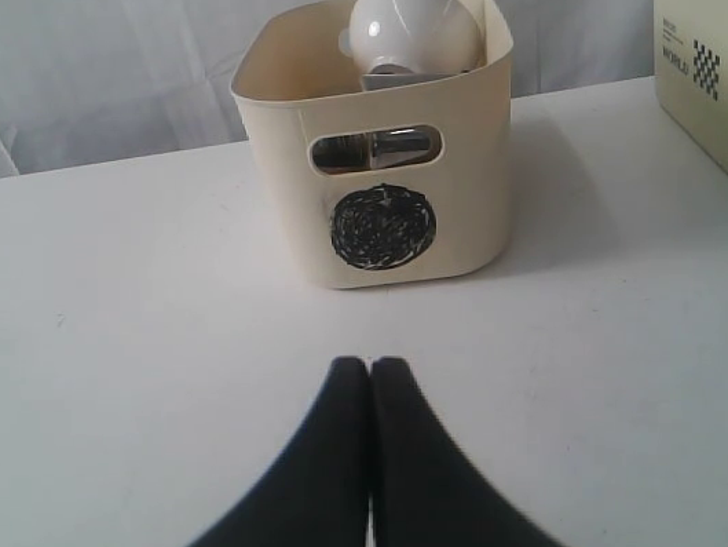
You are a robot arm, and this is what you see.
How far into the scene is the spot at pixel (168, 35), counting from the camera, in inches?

roughly 28.7 in

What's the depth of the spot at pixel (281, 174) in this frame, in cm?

roughly 40.6 cm

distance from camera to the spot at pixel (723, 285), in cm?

roughly 40.7 cm

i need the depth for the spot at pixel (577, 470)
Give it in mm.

roughly 317 mm

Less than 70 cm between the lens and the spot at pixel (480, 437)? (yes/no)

yes

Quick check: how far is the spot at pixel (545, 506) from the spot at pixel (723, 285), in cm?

roughly 19.2 cm

